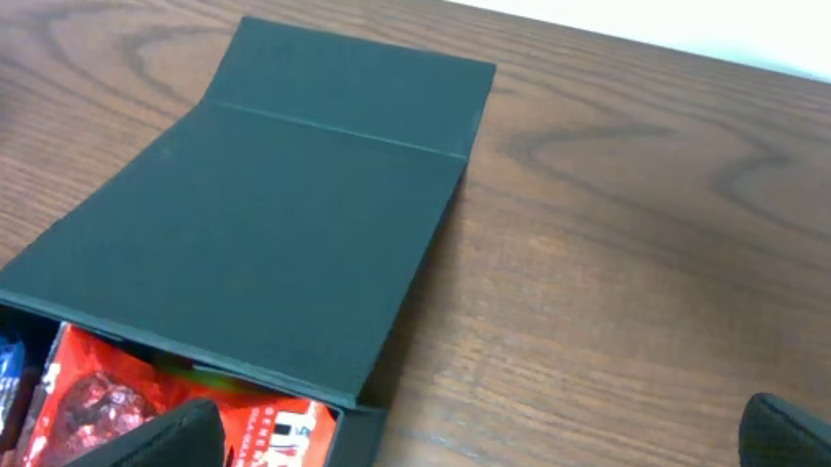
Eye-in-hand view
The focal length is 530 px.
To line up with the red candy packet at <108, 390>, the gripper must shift left.
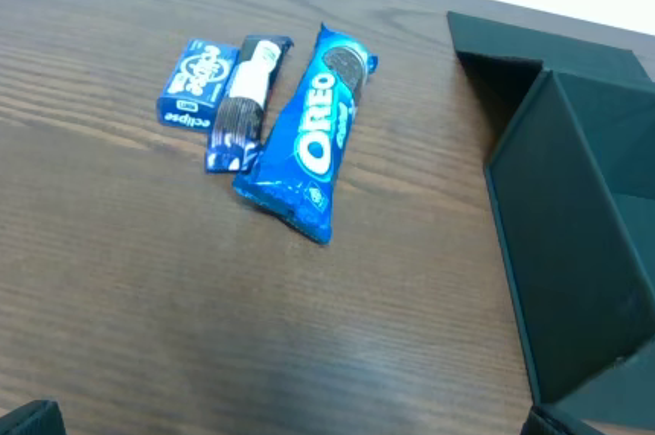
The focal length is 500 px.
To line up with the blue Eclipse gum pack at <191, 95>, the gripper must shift left.
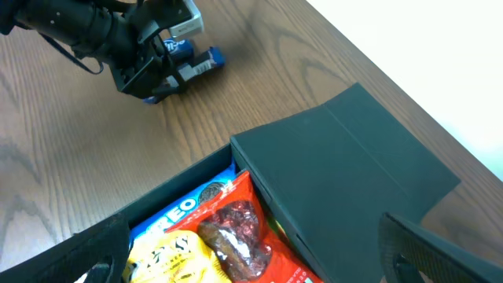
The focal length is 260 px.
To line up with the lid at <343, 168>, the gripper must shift right.
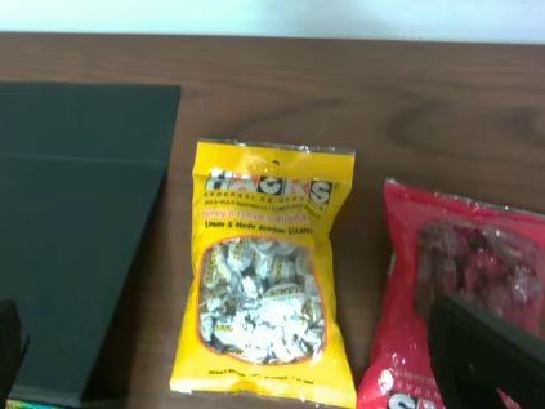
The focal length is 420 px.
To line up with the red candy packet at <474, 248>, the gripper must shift right.
